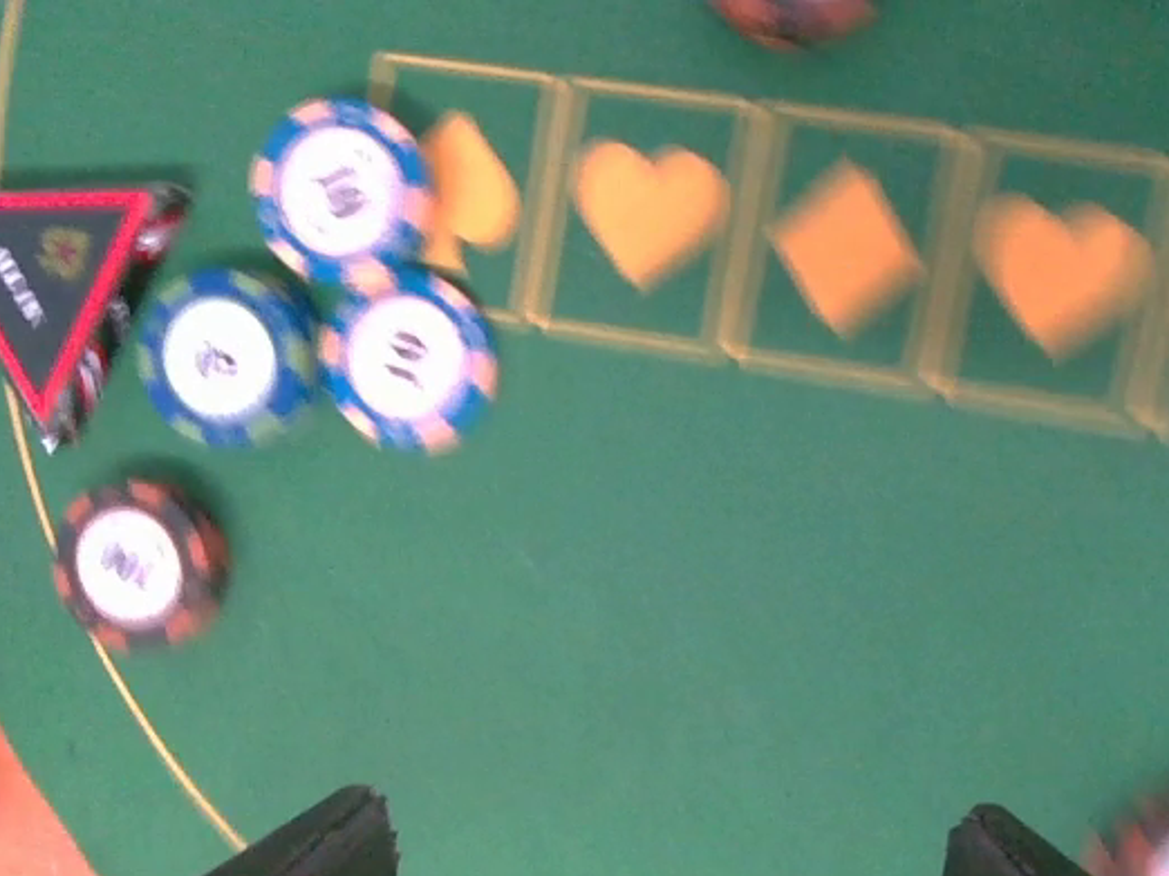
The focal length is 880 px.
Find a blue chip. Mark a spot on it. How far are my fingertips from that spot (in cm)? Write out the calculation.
Where the fingertips would meet: pixel (678, 847), depth ~ 9.5 cm
Blue chip: pixel (341, 189), depth ~ 19.3 cm
Ahead = object depth - fingertip depth = 19.3 - 9.5 = 9.8 cm
Right of the fingertips ~ -7.3 cm
Down from the fingertips ~ -11.1 cm
Total distance = sqrt(ahead**2 + right**2 + down**2) = sqrt(9.8**2 + (-7.3)**2 + (-11.1)**2) = 16.5 cm
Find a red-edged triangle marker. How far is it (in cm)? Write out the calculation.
Pixel: (43, 258)
Opposite edges: (52, 191), (52, 411)
Size in the image = 411 - 191 = 220 px
Real size ~ 5.1 cm
Distance from the camera = focal length * real size / size in the image = 880 * 5.1 / 220 = 20.4 cm
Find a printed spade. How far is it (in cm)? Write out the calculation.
Pixel: (480, 202)
Opposite edges: (468, 116), (474, 244)
Size in the image = sqrt((474 - 468)**2 + (244 - 116)**2) = 128 px
Real size ~ 2.9 cm
Distance from the camera = focal length * real size / size in the image = 880 * 2.9 / 128 = 19.9 cm
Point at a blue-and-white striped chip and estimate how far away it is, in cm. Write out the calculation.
Pixel: (227, 334)
Opposite edges: (139, 357), (316, 357)
Size in the image = 316 - 139 = 177 px
Real size ~ 4.1 cm
Distance from the camera = focal length * real size / size in the image = 880 * 4.1 / 177 = 20.4 cm
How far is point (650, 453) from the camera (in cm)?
20.0
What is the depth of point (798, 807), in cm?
20.3
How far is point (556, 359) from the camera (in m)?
0.20
